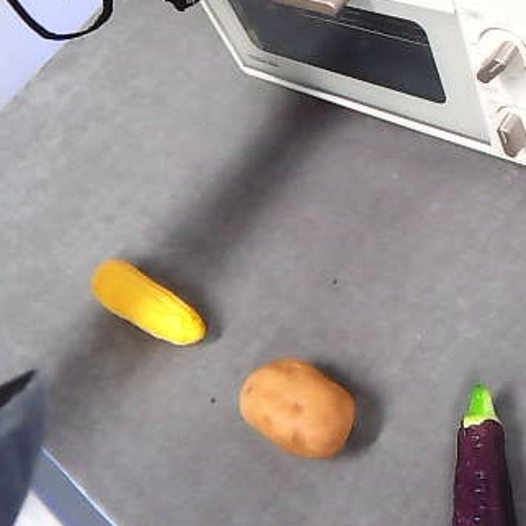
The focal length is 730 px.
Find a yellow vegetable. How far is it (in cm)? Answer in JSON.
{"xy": [121, 286], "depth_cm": 65.8}
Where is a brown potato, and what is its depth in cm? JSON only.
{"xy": [291, 404], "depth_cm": 51.7}
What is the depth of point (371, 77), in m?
0.625
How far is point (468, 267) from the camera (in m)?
0.585
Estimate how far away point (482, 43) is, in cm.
48.9
